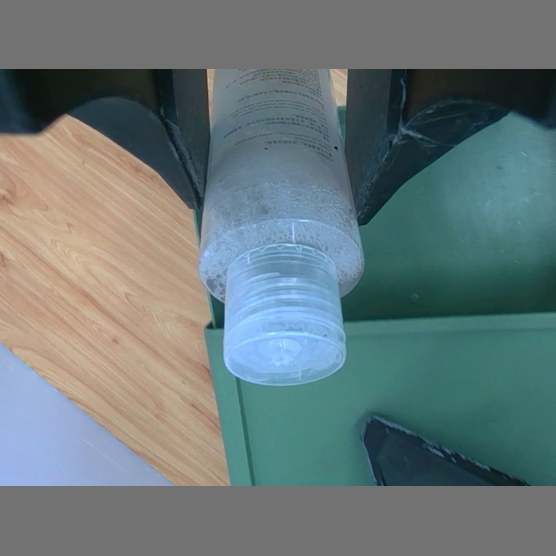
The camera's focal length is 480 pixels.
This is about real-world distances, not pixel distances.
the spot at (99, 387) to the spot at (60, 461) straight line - 0.078 m
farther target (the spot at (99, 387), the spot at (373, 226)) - the spot at (99, 387)
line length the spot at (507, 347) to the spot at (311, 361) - 0.111 m
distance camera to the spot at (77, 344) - 0.504 m
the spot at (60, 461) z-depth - 0.469 m
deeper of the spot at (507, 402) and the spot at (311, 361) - the spot at (507, 402)
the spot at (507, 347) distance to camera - 0.187 m
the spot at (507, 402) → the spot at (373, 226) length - 0.109 m
